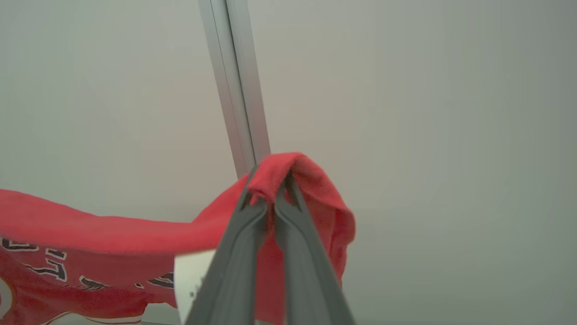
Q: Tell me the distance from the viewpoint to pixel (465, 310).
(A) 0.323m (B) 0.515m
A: B
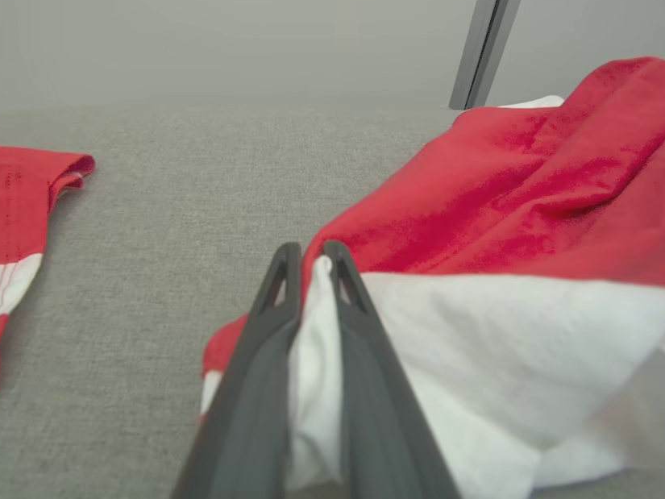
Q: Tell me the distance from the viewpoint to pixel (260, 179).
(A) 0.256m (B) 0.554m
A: A
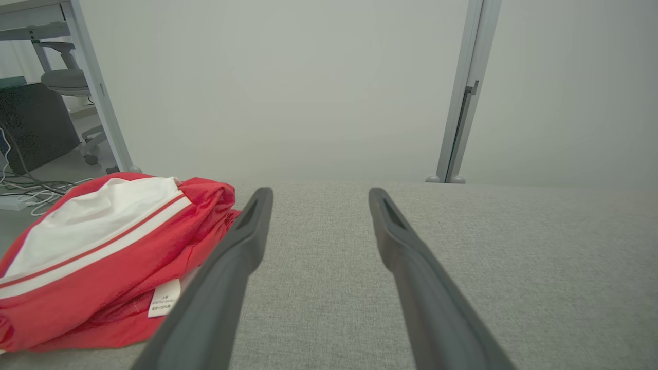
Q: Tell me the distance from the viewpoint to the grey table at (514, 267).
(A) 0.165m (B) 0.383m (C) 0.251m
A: C
